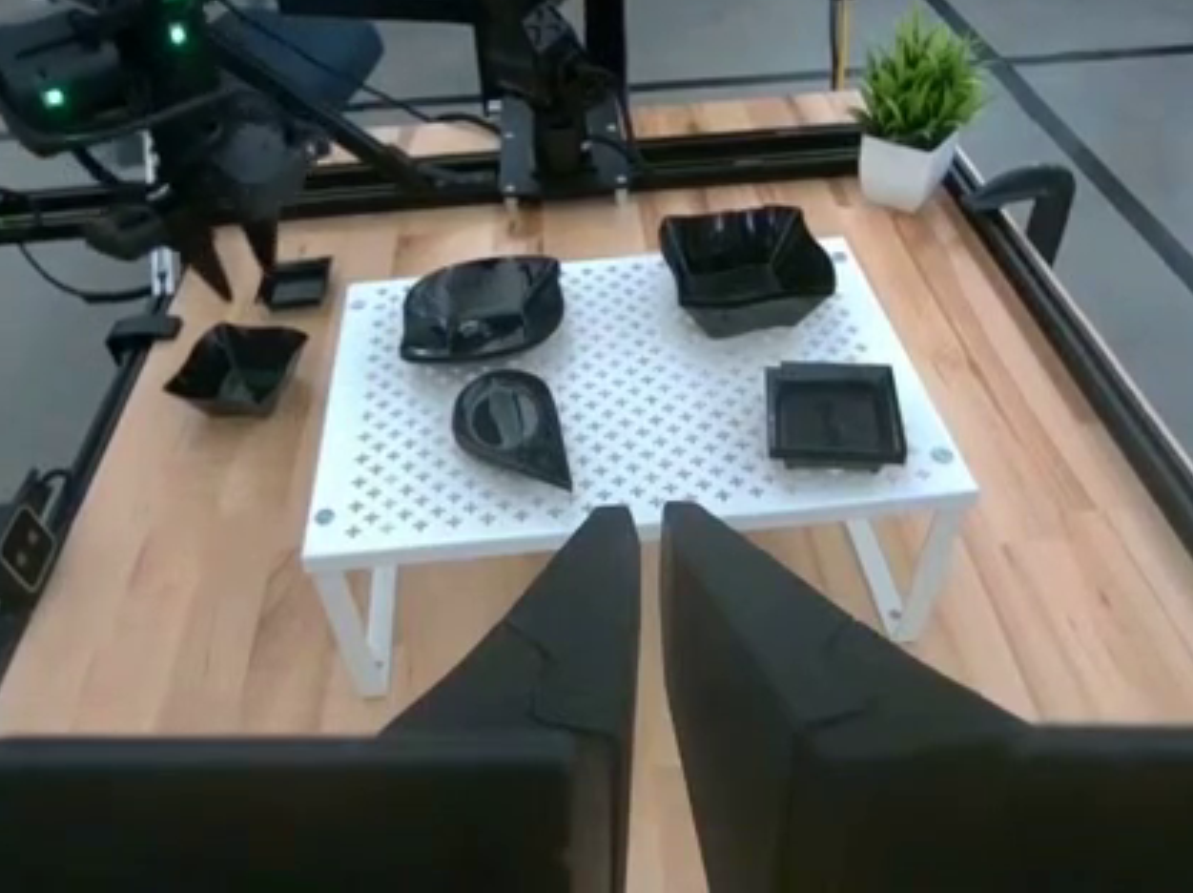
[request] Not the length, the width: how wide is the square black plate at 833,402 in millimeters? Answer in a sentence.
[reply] The span of the square black plate at 833,402 from edge to edge is 63 millimetres.
